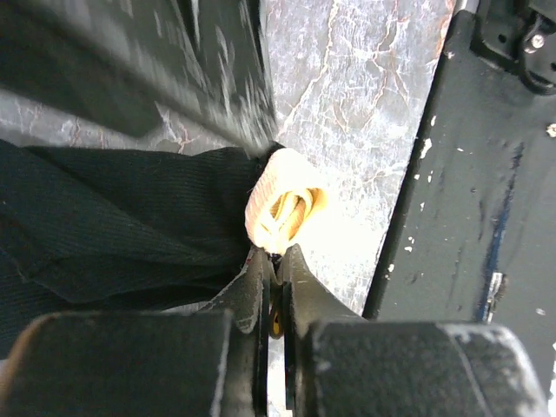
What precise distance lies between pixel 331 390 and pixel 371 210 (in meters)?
0.160

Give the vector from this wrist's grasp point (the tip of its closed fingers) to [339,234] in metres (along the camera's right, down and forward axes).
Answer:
(0.031, -0.006, 0.028)

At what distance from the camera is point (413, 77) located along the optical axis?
200mm

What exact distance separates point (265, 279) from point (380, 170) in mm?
111

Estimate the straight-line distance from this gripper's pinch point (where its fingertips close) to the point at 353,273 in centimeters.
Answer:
4.9

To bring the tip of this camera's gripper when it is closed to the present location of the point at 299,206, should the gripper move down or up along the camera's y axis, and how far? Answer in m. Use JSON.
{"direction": "up", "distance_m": 0.020}

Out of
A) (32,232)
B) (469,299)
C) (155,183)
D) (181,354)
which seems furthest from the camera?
(469,299)

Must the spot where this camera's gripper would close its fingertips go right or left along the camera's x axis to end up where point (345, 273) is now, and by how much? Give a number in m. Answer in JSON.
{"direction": "right", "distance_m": 0.034}

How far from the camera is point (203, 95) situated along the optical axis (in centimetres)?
7.5

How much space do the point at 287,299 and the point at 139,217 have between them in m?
0.079

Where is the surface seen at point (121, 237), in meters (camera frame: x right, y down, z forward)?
(-0.060, 0.010, 0.125)

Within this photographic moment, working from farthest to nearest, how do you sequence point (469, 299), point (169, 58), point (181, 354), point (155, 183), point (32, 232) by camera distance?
point (469, 299)
point (155, 183)
point (32, 232)
point (169, 58)
point (181, 354)

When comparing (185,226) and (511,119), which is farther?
(511,119)

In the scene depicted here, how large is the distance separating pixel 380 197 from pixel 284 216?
0.079 metres

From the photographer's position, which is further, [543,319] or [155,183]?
[543,319]

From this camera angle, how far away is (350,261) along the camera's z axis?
0.177 meters

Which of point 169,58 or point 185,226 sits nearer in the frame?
point 169,58

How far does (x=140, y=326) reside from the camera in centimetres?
3.4

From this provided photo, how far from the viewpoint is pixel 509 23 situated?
0.687 ft

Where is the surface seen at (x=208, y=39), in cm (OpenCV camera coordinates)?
(-1.6, -3.7, 7.4)

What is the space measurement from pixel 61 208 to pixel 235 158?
70mm

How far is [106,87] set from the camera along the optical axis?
0.109 meters

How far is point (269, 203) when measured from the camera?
12.2 centimetres

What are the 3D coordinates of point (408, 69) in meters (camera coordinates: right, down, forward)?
(0.074, -0.083, 0.200)

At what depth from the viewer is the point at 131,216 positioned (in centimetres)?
13.4

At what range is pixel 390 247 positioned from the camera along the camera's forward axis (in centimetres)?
18.3

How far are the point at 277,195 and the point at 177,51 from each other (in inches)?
2.48
